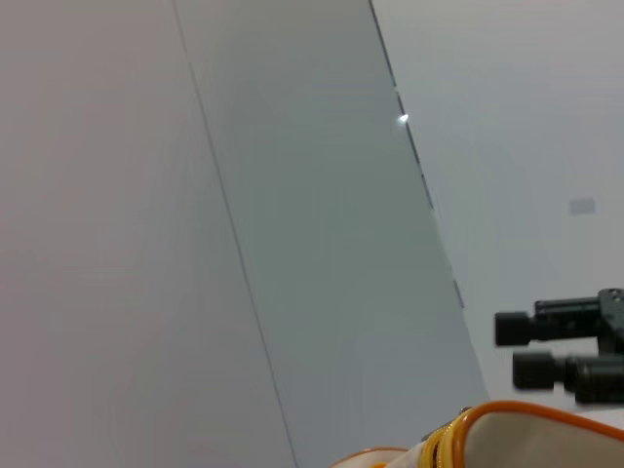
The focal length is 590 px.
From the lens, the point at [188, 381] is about 0.53 metres away.
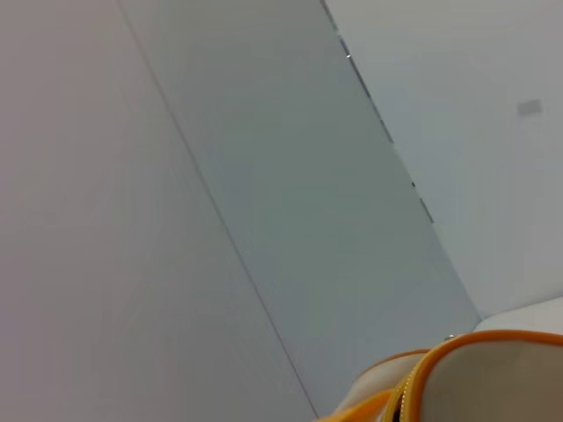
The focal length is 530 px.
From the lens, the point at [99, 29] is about 0.56 metres away.
